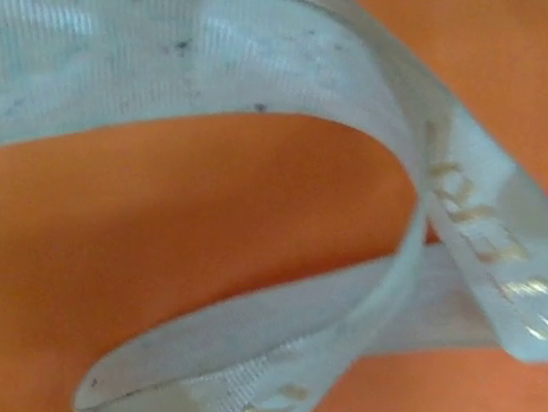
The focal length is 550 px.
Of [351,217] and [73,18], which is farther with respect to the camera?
[351,217]

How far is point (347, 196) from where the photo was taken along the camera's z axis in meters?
0.106

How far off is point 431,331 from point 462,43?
0.058 m

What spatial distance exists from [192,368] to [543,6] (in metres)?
0.088

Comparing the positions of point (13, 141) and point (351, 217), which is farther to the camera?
point (351, 217)

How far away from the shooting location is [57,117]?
0.283ft

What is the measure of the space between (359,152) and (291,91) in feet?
0.064

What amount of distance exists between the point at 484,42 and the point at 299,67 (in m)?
0.033

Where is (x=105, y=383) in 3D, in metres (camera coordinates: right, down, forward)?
(-0.032, 0.034, 0.101)

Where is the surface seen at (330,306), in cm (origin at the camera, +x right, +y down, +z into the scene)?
(1.1, 1.9, 10.4)

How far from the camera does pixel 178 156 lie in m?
0.095

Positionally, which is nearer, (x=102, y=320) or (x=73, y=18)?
(x=73, y=18)

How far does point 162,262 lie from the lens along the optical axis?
3.97 inches

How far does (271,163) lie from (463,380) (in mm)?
73

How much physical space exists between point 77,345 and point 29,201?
30 mm

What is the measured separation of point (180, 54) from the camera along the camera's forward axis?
3.40 inches

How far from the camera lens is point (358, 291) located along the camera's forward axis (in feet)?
0.348

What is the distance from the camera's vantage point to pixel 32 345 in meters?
0.099

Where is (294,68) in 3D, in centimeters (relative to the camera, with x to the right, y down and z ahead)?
(0.3, -2.2, 9.0)

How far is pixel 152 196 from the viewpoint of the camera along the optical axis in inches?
3.79

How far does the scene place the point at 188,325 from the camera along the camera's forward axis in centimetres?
10.4
